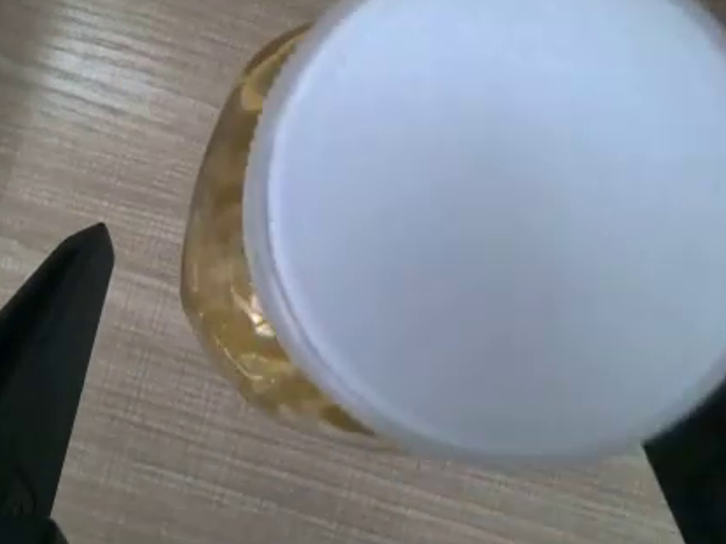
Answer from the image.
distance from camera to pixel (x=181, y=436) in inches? 8.1
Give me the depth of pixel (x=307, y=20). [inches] 8.5
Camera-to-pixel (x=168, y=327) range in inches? 8.0
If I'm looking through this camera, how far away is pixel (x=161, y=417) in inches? 8.0
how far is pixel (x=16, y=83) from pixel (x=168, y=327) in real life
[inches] 4.2
